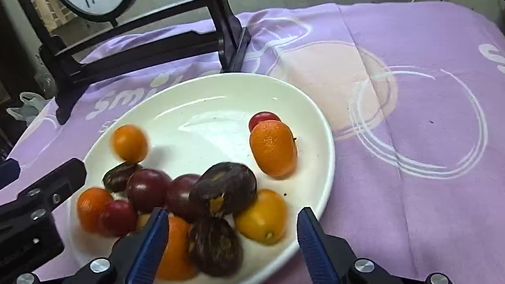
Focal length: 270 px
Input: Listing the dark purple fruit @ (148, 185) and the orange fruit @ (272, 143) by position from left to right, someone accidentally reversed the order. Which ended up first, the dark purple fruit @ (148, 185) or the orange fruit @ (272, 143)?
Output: The orange fruit
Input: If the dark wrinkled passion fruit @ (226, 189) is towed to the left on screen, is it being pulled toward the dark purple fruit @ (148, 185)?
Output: Yes
